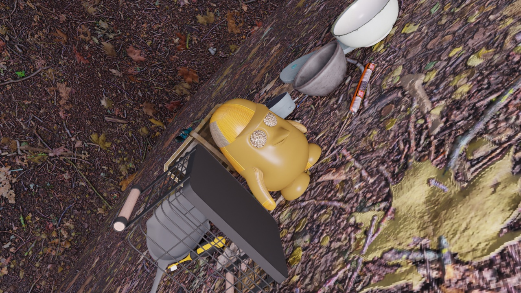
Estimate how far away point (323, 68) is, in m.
0.843
